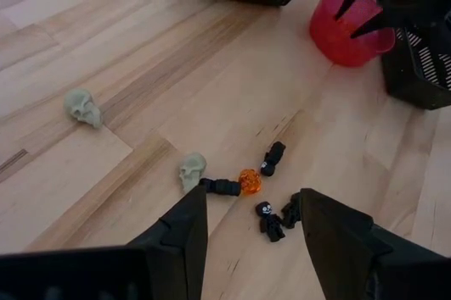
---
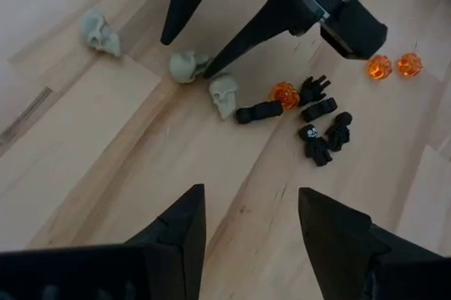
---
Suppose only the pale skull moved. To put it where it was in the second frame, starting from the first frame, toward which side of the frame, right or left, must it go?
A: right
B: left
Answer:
A
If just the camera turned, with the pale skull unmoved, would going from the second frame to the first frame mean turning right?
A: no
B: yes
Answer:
B
